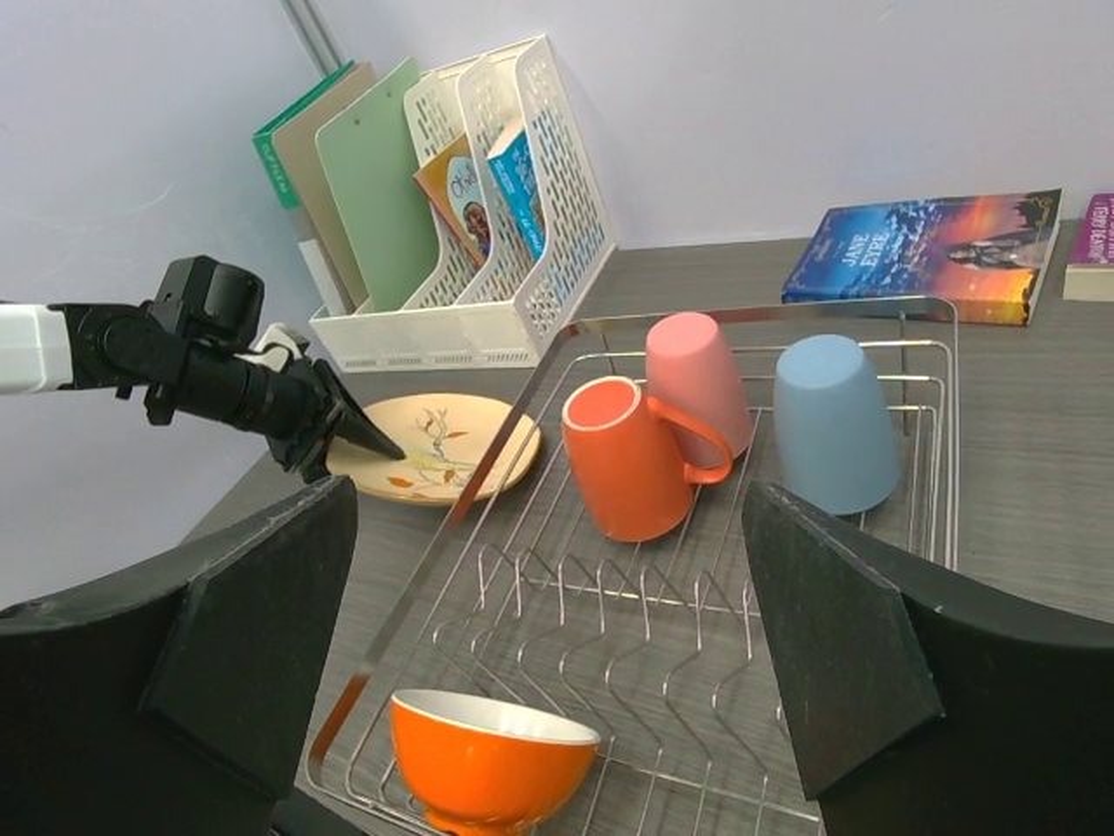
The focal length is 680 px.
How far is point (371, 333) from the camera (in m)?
0.845
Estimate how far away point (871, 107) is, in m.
0.652
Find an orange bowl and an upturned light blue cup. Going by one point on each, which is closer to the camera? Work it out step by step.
Orange bowl: pixel (493, 758), depth ~ 31.8 cm
Upturned light blue cup: pixel (836, 422), depth ~ 41.1 cm
Compare the depths: 31.8 < 41.1
Closer: orange bowl
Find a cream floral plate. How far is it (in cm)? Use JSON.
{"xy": [444, 444], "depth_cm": 68.3}
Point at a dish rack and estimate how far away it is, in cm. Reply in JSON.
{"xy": [784, 310], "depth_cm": 53.4}
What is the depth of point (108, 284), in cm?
72.1
